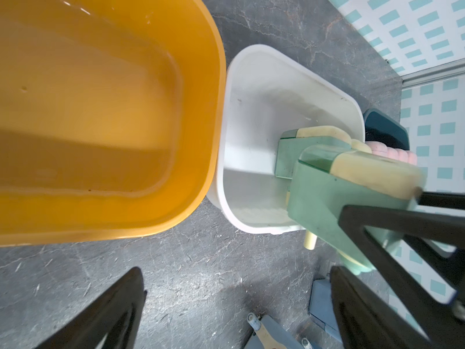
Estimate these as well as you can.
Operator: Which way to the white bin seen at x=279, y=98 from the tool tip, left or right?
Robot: right
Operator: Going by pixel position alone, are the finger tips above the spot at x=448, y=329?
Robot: yes
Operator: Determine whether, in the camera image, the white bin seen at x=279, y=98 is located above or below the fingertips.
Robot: above
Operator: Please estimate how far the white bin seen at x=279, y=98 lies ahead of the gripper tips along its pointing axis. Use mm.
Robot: 212 millimetres
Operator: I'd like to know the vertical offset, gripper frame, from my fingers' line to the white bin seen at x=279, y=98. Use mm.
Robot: 48 millimetres up
